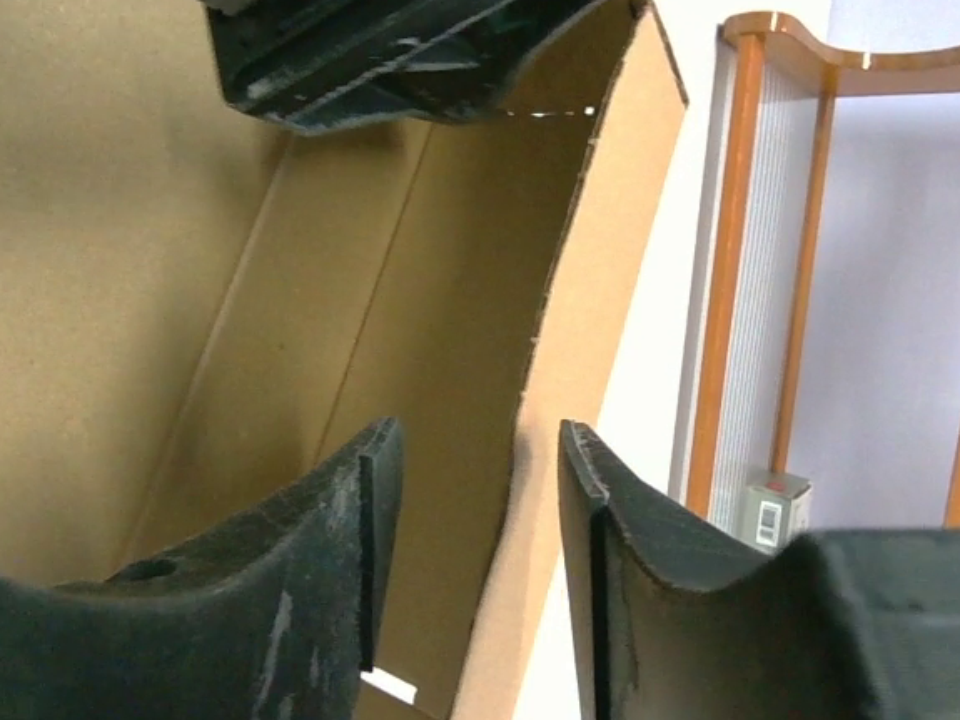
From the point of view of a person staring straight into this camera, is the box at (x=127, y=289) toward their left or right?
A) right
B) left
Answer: A
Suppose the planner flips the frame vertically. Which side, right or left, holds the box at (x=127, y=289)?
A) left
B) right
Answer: A
